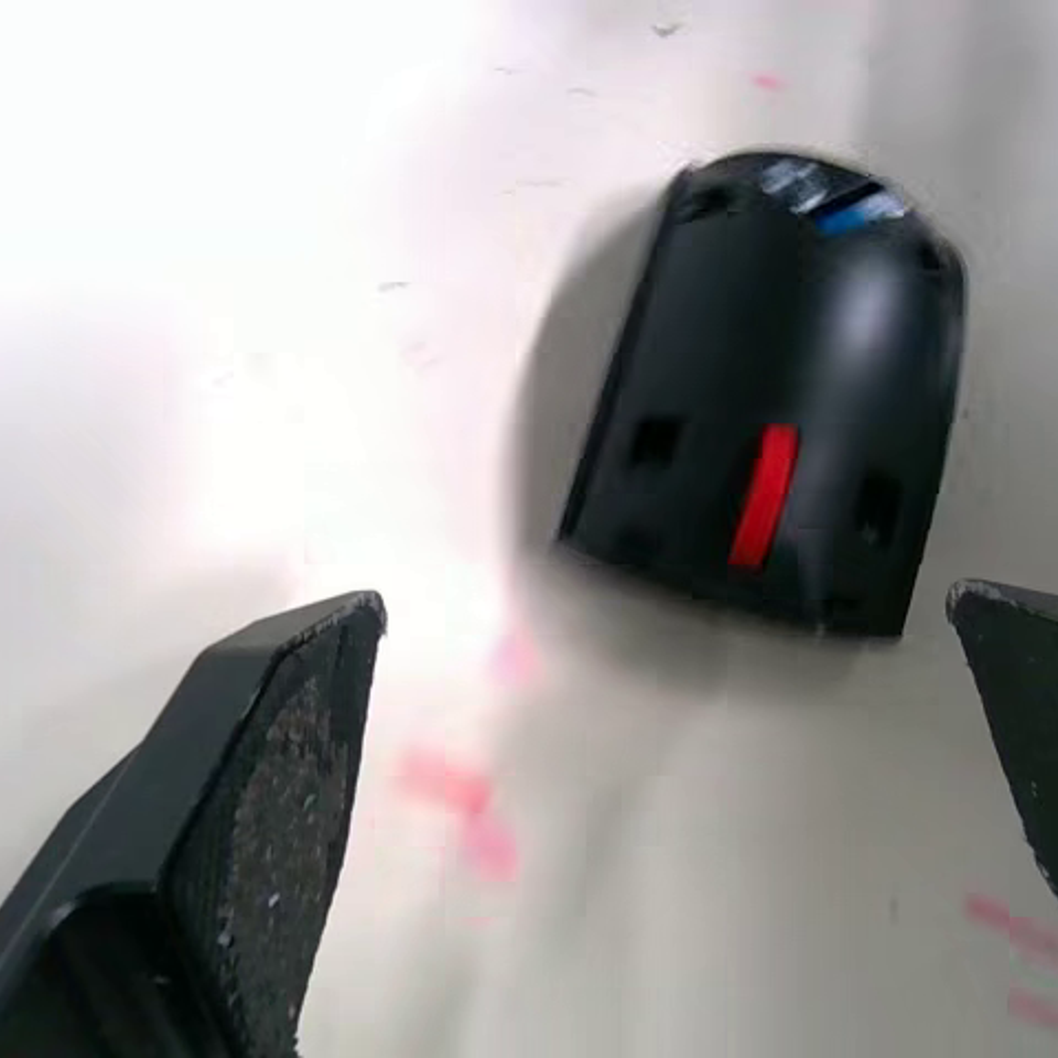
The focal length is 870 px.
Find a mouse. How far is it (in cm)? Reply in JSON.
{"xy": [759, 468], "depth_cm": 13.2}
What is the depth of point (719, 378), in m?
0.138
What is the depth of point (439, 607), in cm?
14.3
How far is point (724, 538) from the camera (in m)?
0.130
